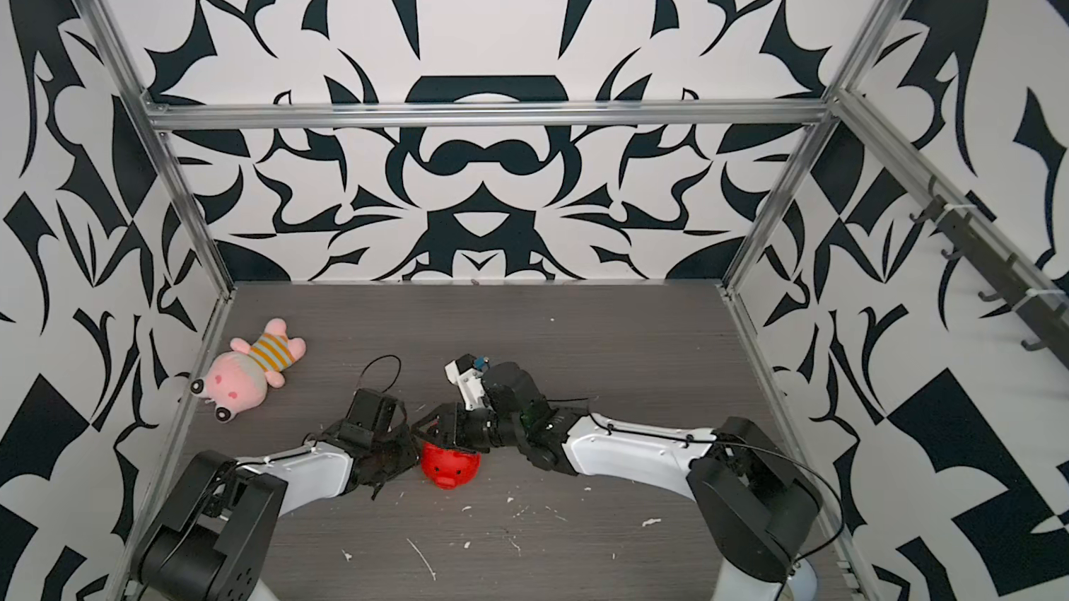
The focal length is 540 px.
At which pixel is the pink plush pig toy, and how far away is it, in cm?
(240, 377), 97.7 cm
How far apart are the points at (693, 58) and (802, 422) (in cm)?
70.3
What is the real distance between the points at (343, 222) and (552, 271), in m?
0.49
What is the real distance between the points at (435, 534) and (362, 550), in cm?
11.9
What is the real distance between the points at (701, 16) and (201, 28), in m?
0.79
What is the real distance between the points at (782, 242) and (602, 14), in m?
0.60
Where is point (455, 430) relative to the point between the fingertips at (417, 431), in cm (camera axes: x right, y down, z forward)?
6.1, -1.8, -9.0
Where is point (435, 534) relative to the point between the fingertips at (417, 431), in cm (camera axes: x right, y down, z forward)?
2.7, 17.4, 2.8
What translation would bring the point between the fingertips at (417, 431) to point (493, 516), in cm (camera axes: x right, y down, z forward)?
12.4, 14.8, 4.2
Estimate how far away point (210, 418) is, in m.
0.99
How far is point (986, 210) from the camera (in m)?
0.68
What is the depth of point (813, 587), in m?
0.75
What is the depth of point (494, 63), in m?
0.90
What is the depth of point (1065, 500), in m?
0.59
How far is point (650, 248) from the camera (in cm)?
120.1
